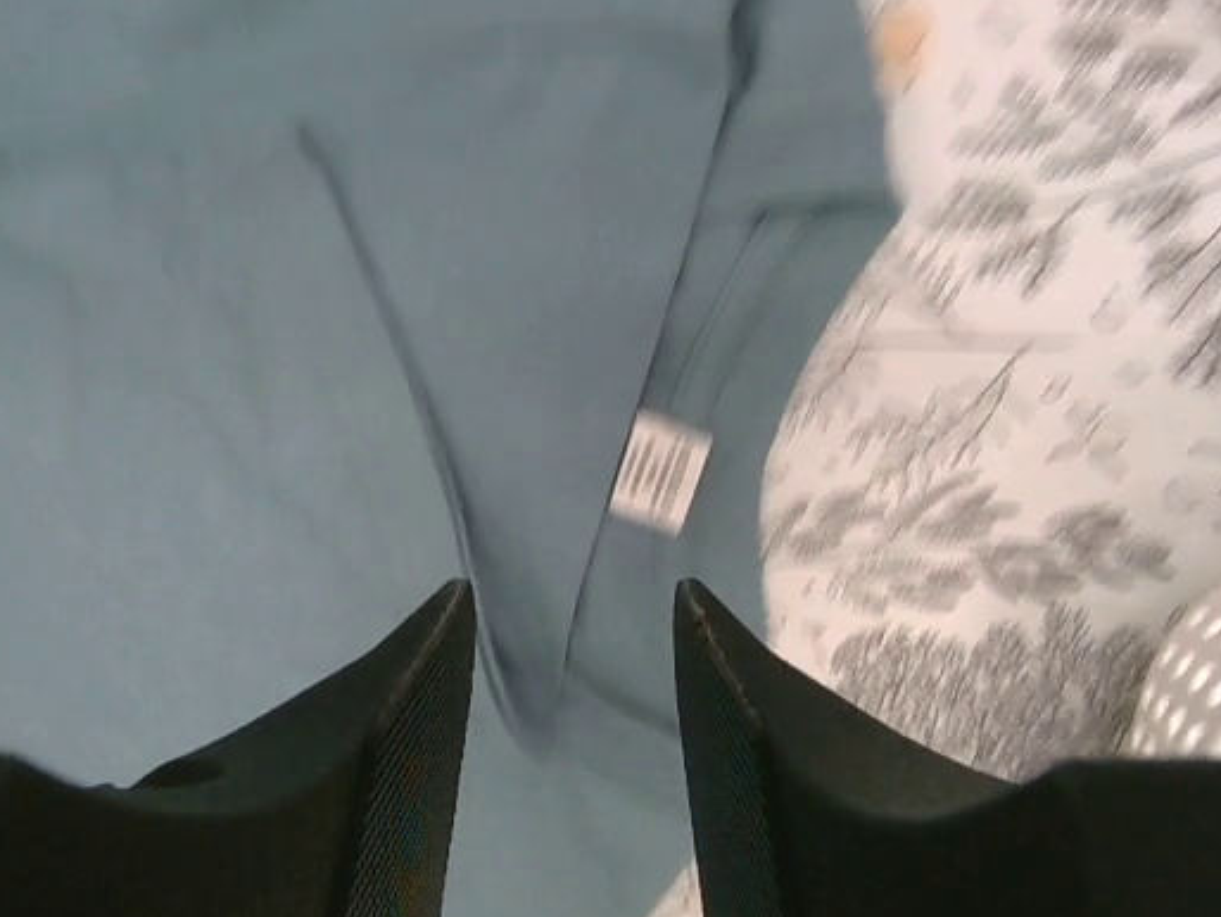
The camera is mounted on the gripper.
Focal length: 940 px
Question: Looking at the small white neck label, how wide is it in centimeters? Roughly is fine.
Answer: around 2 centimeters

